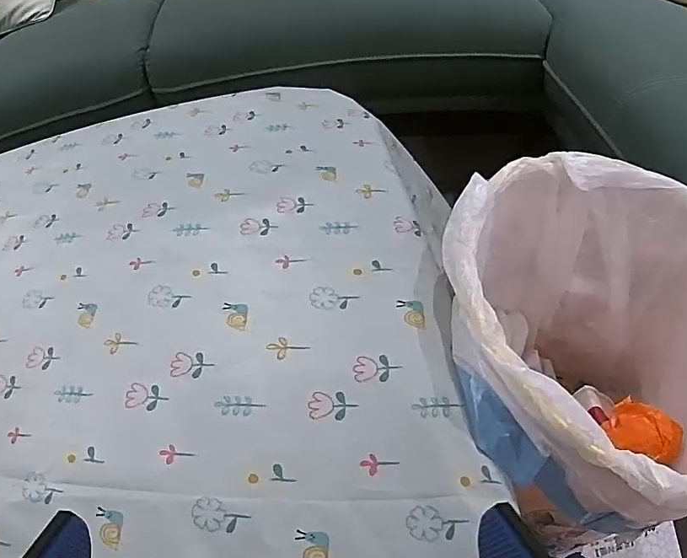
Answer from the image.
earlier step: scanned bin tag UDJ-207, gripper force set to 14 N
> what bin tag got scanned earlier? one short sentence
The scanned bin tag was UDJ-207.
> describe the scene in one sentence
A table with a patterned cloth of flowers and snails stands in front of a green sofa, with an open bag-lined bin holding some rubbish to its right.
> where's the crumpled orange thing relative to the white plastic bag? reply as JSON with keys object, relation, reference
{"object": "crumpled orange thing", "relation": "in", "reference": "white plastic bag"}
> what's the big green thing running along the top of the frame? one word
Sofa
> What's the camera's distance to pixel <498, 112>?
~1148 mm
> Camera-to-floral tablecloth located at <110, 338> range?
~278 mm
